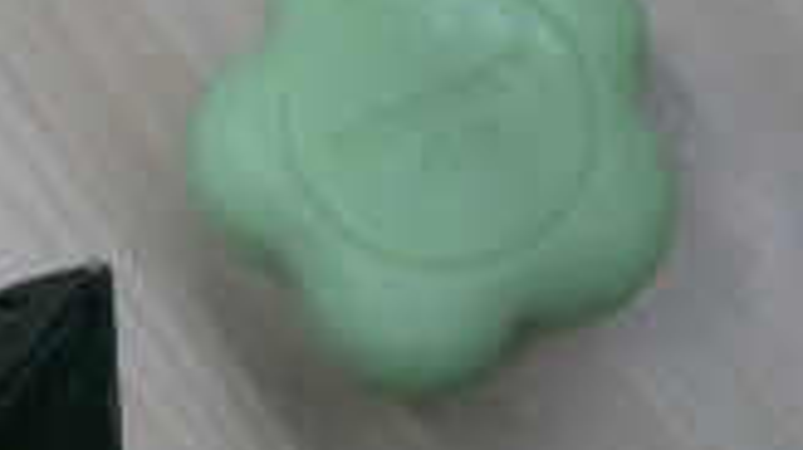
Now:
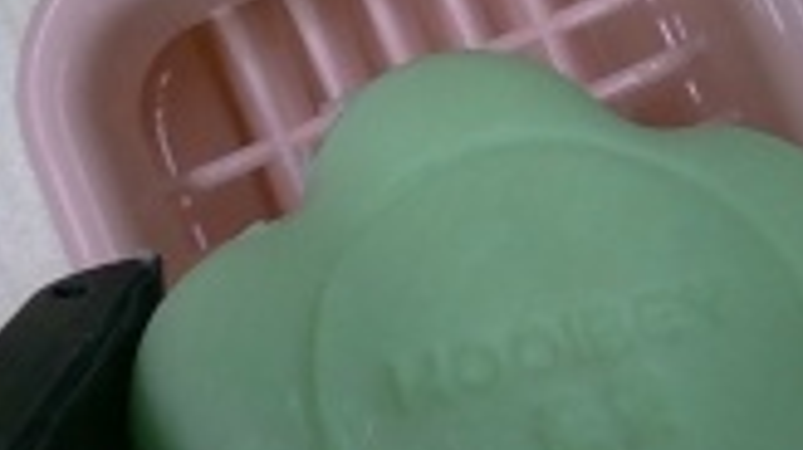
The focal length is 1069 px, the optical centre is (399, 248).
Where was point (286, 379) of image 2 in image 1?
moved
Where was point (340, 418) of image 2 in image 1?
moved
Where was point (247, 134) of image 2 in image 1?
out of view
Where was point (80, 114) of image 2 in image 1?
out of view
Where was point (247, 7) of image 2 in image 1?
out of view
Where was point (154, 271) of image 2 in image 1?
on the gripper
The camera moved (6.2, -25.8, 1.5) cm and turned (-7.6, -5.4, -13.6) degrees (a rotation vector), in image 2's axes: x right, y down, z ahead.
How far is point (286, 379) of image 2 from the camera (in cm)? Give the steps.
In image 1: it moved, so can't triangulate
Depth ~ 7.2 cm
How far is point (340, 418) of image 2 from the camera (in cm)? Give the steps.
In image 1: it moved, so can't triangulate
Depth ~ 7.0 cm
